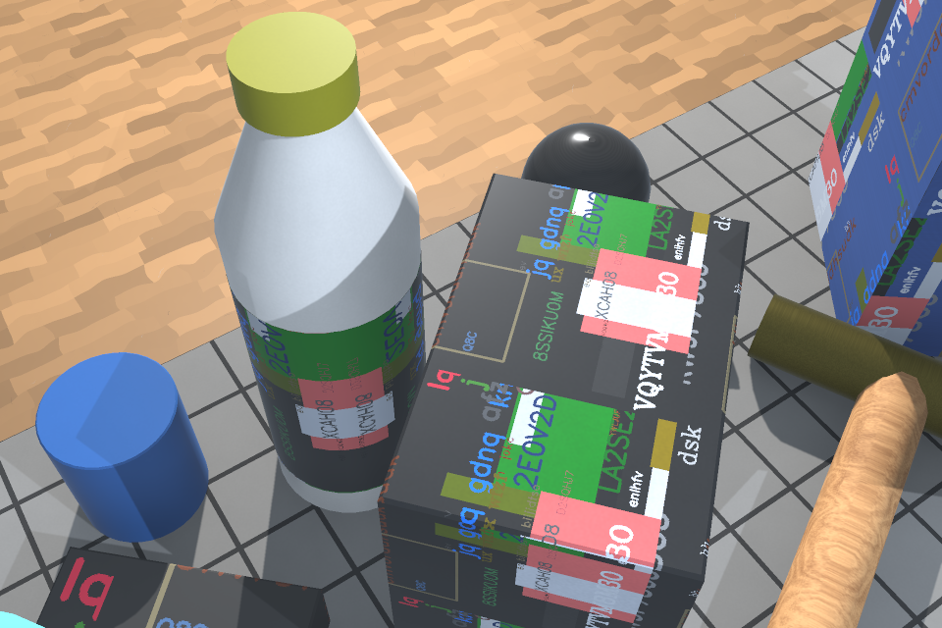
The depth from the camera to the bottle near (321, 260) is 256 millimeters.
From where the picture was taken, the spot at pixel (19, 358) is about 1141 millimeters away.
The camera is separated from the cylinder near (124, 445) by 314 millimeters.
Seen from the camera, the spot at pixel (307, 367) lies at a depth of 288 millimeters.
